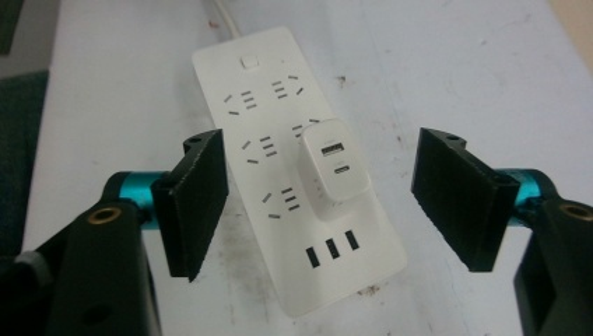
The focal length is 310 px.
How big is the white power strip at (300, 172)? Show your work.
Physical size ≈ 21.2 cm
Edges: (246, 36), (349, 294)
Apparent size = sqrt((349 - 246)^2 + (294 - 36)^2) = 278 px
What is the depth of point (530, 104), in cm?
27.9
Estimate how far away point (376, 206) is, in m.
0.206
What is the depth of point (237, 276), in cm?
21.4
